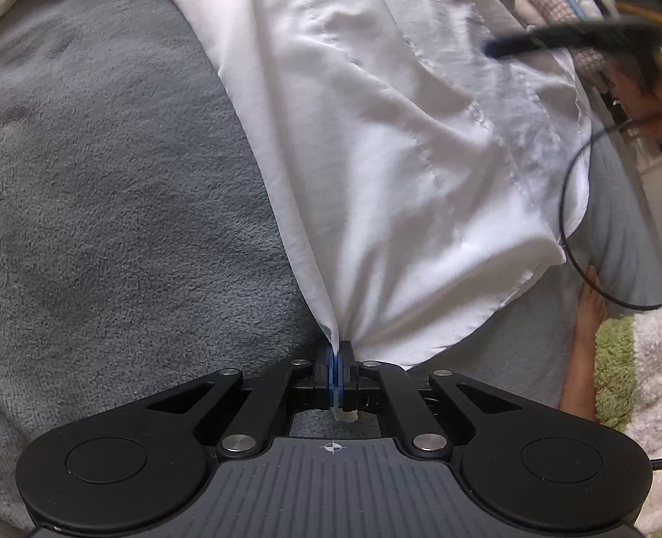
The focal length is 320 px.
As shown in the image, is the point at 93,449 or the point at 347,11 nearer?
the point at 93,449

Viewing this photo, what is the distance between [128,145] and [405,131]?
0.183 metres

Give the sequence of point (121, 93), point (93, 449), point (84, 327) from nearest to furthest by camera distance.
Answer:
point (93, 449) < point (84, 327) < point (121, 93)

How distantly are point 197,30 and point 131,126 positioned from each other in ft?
0.306

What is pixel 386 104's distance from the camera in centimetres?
17.8

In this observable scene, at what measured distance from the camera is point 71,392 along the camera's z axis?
5.54 inches

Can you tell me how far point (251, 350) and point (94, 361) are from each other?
10.2 cm

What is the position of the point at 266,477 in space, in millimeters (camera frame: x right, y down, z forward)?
(-12, 39, 51)

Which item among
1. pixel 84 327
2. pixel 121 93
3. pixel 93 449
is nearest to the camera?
pixel 93 449

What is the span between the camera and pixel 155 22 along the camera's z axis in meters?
0.193

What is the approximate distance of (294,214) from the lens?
160 millimetres

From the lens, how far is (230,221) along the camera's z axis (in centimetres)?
19.6

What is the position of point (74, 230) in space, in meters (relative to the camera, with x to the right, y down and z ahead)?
(-0.164, -0.025, 0.157)

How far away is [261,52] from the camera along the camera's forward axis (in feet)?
0.544

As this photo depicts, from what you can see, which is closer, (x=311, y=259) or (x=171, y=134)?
(x=311, y=259)

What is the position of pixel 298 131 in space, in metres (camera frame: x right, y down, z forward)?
(-0.018, -0.077, 0.169)

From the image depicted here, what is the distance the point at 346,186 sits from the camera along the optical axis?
0.172 metres

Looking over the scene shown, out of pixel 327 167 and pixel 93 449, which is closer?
pixel 93 449

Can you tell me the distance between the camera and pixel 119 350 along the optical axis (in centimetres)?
15.9

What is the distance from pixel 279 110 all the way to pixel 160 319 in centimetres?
14.0

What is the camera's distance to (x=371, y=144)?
0.176 meters

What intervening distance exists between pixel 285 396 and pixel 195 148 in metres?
0.179

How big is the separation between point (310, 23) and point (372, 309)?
191 millimetres
